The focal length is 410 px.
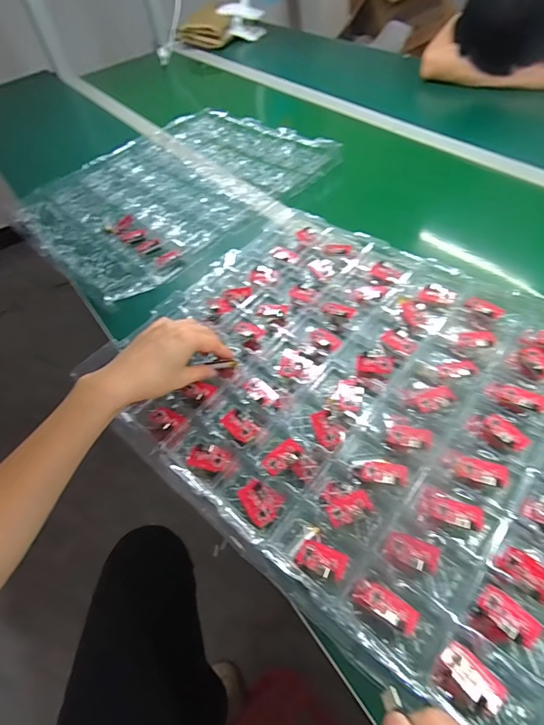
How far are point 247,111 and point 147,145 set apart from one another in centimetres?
76.0

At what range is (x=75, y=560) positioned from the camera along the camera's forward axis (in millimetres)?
1184

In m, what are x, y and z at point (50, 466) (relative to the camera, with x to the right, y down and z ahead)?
(-0.178, 0.084, 0.325)

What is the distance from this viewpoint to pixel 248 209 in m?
0.615

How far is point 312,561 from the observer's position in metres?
0.307

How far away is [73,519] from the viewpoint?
1177 mm

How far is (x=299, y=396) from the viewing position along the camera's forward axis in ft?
1.334

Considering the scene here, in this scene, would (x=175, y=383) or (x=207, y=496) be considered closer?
(x=207, y=496)

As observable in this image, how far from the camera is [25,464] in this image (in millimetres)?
324

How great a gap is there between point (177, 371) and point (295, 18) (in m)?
2.506

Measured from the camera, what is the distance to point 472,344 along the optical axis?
1.364ft

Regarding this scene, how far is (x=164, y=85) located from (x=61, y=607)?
155.4cm

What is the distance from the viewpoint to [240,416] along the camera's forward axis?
1.282ft

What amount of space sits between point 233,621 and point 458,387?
922 mm

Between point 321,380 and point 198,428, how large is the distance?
13.3 cm

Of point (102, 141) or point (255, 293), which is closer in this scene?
point (255, 293)

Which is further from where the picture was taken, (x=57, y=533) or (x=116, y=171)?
(x=57, y=533)

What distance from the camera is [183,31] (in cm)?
110.4

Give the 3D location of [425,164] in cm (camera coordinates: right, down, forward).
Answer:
(43.8, -56.5, 115.4)

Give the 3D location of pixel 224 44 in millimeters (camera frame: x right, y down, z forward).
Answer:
(-134, -901, 1146)

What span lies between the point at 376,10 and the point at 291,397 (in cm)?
221.4

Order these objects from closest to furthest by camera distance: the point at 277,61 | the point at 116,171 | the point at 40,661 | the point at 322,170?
1. the point at 322,170
2. the point at 116,171
3. the point at 40,661
4. the point at 277,61

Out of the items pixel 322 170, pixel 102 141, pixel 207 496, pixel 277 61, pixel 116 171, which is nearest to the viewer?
pixel 207 496
